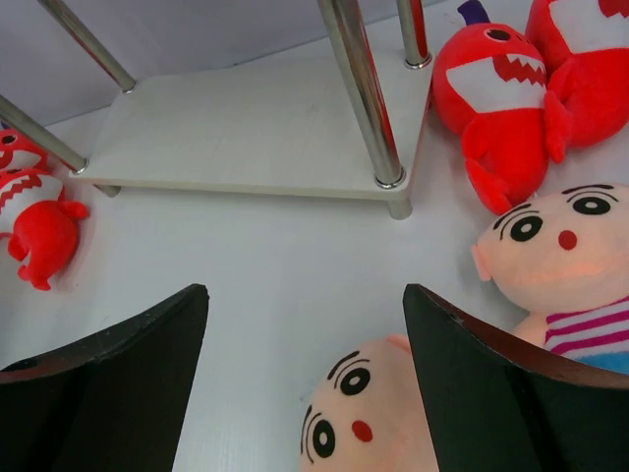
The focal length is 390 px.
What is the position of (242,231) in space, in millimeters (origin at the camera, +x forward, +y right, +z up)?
(480, -90, 10)

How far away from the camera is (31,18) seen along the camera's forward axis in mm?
628

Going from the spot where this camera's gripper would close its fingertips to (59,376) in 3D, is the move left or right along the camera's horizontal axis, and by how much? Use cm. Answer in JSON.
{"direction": "left", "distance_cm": 4.0}

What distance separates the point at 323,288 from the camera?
0.41 meters

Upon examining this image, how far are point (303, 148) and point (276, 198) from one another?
0.09 meters

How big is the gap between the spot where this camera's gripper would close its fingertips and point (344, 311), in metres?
0.25

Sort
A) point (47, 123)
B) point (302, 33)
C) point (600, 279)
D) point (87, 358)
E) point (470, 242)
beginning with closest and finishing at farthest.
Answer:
point (87, 358)
point (600, 279)
point (470, 242)
point (302, 33)
point (47, 123)

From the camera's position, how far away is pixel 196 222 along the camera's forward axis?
0.52m

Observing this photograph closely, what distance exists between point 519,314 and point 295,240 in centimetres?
24.0

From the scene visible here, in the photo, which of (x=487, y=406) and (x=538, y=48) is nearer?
(x=487, y=406)

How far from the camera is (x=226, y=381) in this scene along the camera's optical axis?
0.39 m

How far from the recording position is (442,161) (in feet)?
1.41

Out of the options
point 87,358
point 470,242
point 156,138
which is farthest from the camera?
point 156,138

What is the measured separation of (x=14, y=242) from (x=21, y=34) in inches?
14.70

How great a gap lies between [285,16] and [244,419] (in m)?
0.58

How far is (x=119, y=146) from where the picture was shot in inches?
21.71

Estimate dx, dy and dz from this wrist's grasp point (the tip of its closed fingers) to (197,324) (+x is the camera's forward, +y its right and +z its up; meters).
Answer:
(-0.013, -0.038, -0.010)

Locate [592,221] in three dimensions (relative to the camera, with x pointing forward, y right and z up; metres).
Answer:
(0.256, 0.187, 0.012)

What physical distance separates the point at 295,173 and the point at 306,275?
111mm

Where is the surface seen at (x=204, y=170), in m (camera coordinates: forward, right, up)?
(0.463, -0.132, 0.083)

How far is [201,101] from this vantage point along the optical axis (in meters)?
0.53

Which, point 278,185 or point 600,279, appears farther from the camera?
point 278,185

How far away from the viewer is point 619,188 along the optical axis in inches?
10.57

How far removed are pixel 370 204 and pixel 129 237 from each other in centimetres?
34.7

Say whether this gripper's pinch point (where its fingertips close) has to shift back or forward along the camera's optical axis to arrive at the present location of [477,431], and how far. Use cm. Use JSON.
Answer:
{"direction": "back", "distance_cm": 6.2}

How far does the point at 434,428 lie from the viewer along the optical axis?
0.380 feet

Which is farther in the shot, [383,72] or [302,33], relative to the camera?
[302,33]
